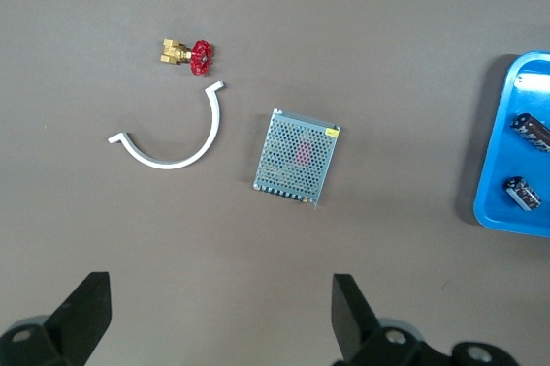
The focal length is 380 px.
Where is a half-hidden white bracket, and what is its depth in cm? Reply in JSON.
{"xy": [121, 137], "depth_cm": 58.1}
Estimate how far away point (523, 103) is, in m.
0.554
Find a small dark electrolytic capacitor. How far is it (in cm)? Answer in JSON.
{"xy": [516, 186], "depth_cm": 55.4}
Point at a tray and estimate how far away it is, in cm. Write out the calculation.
Location: (511, 157)
Edge pixels: (513, 64), (513, 231)
Size in pixels = 231 - 64 = 167 px
Physical size ≈ 24.9 cm
Distance from the camera = focal length × physical size / size in pixels = 380 × 24.9 / 167 = 56.7 cm
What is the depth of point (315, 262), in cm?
62.1
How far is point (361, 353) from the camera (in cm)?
9.7
